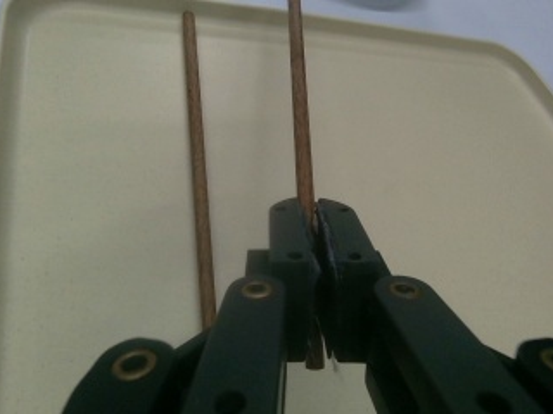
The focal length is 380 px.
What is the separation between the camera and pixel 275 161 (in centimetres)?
19.4

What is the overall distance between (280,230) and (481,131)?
23.4cm

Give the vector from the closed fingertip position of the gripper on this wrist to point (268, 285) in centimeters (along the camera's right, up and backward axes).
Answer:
(-1.0, -0.8, 4.0)

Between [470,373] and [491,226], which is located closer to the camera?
[470,373]

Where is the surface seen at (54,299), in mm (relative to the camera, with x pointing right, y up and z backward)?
(-79, -33, -131)

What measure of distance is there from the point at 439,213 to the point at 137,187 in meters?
0.16

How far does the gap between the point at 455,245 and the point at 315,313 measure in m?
0.14

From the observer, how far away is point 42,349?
0.403ft

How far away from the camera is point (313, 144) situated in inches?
8.23

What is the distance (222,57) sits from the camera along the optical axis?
0.22 meters

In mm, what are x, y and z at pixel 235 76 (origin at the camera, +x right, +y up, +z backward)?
(-23, 75, -216)

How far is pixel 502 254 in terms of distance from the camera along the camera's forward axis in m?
0.21

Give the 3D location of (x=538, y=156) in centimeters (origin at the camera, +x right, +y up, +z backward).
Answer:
(19.1, 3.7, -27.3)

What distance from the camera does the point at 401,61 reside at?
0.916 feet

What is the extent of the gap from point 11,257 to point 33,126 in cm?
6.1

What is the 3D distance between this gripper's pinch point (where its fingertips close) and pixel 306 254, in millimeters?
33

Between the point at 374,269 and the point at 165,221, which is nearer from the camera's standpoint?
the point at 374,269

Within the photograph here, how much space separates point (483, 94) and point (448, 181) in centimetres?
11.2

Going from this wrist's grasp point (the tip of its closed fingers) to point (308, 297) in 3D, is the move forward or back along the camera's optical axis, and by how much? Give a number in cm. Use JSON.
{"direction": "back", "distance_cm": 3.5}

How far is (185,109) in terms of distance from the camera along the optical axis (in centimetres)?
19.3

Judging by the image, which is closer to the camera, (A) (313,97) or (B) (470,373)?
(B) (470,373)

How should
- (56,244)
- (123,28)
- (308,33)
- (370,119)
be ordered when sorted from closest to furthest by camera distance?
(56,244)
(123,28)
(370,119)
(308,33)

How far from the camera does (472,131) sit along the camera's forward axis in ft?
0.86

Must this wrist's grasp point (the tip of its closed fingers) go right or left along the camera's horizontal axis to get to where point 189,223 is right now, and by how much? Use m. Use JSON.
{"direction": "left", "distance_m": 0.046}

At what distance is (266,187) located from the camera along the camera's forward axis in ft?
0.61

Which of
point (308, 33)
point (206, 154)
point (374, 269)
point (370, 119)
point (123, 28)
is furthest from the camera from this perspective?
point (308, 33)

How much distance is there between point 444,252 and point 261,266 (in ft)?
0.48
